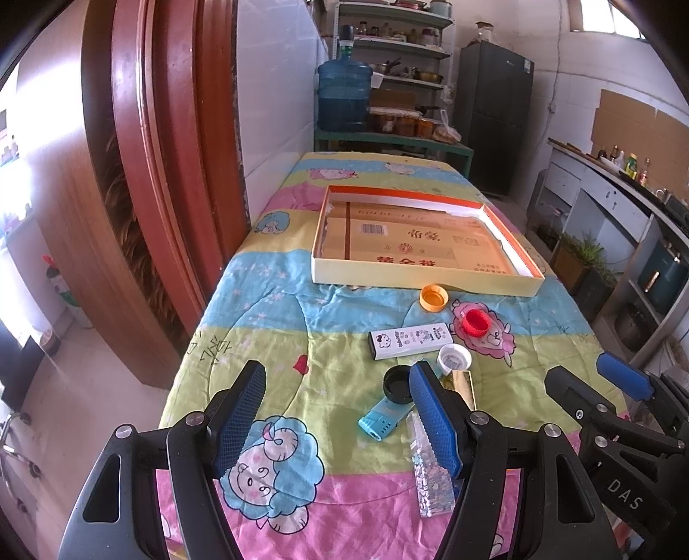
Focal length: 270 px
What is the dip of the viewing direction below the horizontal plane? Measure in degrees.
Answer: 40
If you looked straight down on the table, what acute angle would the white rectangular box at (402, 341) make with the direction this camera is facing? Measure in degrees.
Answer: 79
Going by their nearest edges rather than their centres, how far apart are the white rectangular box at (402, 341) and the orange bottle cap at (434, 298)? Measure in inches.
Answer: 1.1
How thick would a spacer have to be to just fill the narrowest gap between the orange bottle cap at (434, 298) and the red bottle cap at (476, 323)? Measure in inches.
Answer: 0.9
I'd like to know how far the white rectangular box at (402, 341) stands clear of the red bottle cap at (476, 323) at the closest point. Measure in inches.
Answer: 0.9
